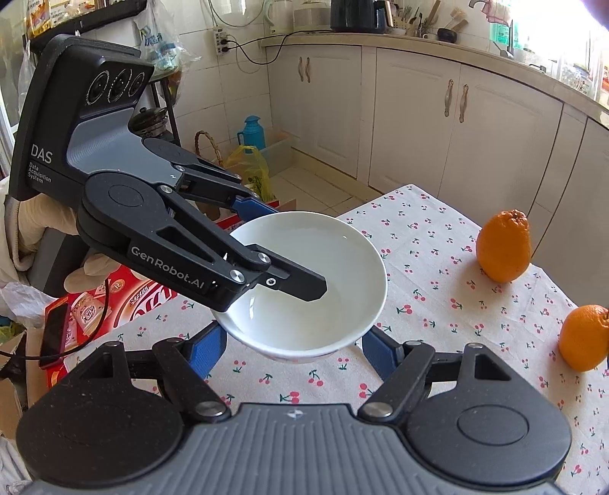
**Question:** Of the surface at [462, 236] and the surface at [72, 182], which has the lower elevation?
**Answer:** It's the surface at [462, 236].

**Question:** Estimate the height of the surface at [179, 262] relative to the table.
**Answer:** It's 17.8 cm up.

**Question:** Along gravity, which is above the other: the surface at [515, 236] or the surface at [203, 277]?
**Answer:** The surface at [203, 277] is higher.

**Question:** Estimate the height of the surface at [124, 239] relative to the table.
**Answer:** Its height is 18.9 cm.

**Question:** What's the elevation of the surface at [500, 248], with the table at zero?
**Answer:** It's 5.2 cm up.

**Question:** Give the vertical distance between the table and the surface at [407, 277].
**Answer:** Its height is 0.0 cm.

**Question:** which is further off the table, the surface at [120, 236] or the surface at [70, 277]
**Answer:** The surface at [120, 236] is higher.

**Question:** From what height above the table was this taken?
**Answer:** It's 24.6 cm up.

